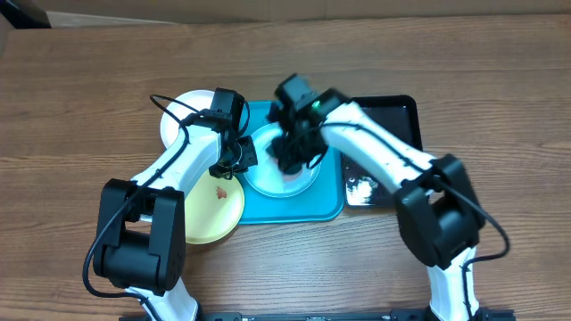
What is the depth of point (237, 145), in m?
0.79
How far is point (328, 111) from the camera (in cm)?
61.8
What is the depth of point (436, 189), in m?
0.54
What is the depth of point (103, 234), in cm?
47.4
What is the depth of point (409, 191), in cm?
48.4
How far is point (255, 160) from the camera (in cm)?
82.4
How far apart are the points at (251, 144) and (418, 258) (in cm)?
41.4
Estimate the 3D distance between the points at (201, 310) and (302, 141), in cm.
35.1
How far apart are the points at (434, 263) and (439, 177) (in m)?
0.11
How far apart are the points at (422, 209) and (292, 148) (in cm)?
34.3
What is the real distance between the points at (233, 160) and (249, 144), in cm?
6.5
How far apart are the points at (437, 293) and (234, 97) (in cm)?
47.1
